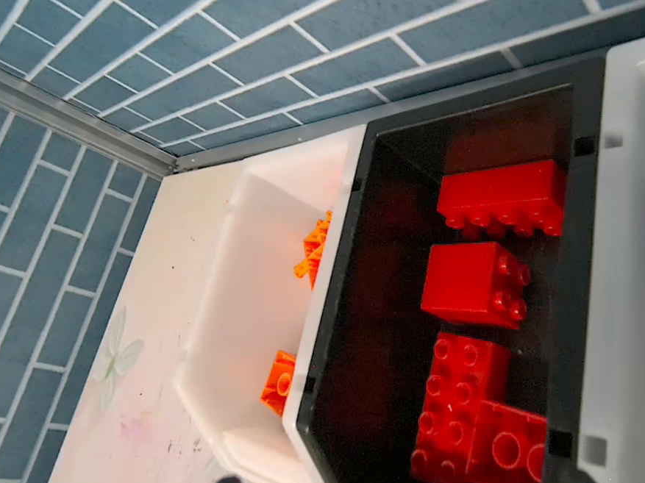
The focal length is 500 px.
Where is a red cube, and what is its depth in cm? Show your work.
Position in the image: (477, 278)
Opposite edges: (426, 276), (524, 290)
Apparent span = sqrt((524 - 426)^2 + (290 - 276)^2) = 99 px
Actual span ≈ 4.8 cm
Depth = focal length * actual span / apparent span = 500 * 4.8 / 99 = 24.2 cm
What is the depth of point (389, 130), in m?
0.24
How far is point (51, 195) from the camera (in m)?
0.62
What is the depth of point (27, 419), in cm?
59.3
